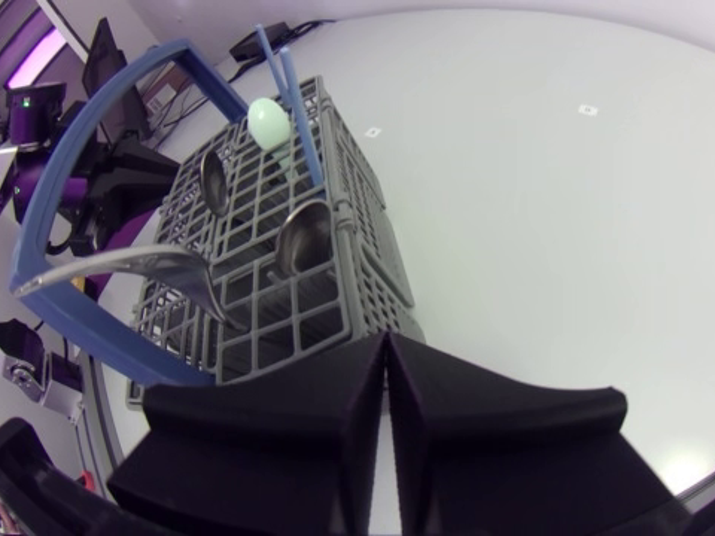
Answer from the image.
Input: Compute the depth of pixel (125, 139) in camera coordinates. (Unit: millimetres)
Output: Around 263 millimetres.
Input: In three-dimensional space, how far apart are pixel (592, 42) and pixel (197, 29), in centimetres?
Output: It comes to 176.2 centimetres.
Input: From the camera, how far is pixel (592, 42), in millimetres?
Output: Close to 286 millimetres.
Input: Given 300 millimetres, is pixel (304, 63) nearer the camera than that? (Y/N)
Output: N
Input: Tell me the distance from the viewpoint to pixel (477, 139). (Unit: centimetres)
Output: The depth is 28.6 centimetres.
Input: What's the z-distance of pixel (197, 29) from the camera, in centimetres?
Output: 126.7 centimetres, roughly.
